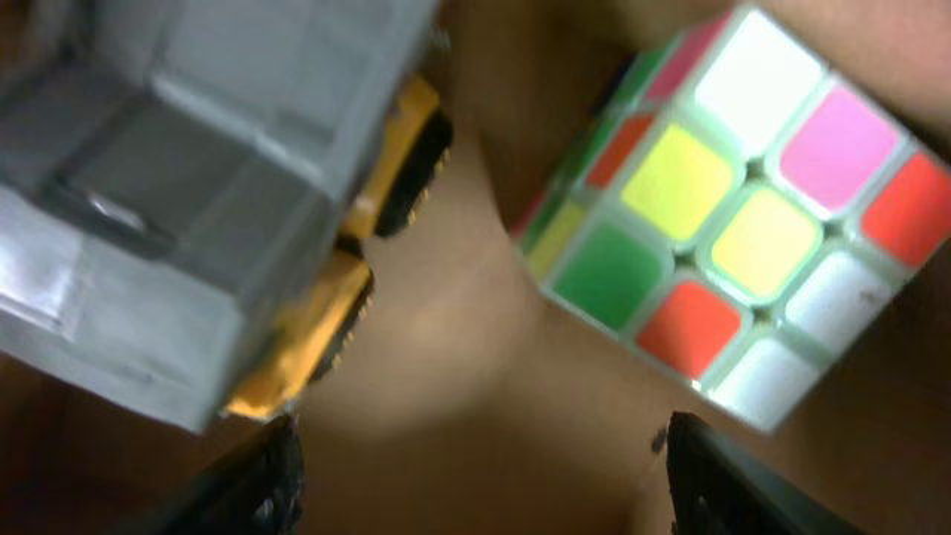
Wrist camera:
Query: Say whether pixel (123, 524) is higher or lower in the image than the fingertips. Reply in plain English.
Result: Pixel (123, 524) is lower in the image.
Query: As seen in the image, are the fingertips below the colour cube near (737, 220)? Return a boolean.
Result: True.
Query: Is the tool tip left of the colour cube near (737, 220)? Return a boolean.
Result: true
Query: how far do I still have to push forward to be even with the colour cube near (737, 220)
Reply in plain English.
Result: The remaining forward travel before the fingers are even with the colour cube near (737, 220) is 0.8 cm.
